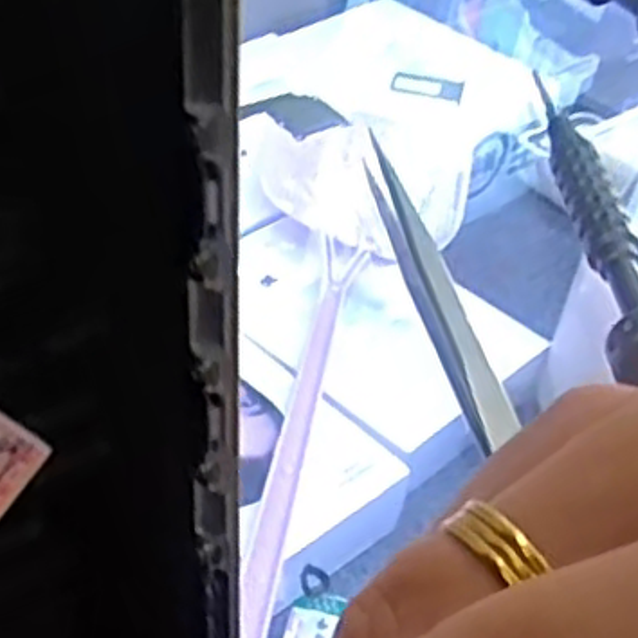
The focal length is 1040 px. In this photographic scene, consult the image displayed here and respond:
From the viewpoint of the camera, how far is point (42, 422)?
0.081 m

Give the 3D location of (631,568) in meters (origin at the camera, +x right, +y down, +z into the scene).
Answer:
(0.026, 0.021, 0.088)

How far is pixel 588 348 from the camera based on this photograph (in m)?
0.569

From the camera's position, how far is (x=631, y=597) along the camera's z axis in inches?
3.37

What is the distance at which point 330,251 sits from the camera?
0.616 meters

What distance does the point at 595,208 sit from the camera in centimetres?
24.4

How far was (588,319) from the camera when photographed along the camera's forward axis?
22.08 inches

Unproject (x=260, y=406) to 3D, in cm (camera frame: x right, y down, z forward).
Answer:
(-2.9, 4.4, 51.6)

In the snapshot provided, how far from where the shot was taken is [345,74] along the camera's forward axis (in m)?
0.783

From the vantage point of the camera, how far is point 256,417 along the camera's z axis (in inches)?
19.99

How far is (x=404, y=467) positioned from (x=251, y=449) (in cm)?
7.5

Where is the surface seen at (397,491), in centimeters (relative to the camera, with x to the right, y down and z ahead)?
(3.8, 8.5, 50.8)

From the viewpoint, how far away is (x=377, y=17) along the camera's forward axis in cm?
83.3

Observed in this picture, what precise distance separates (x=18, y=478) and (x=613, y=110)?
779mm
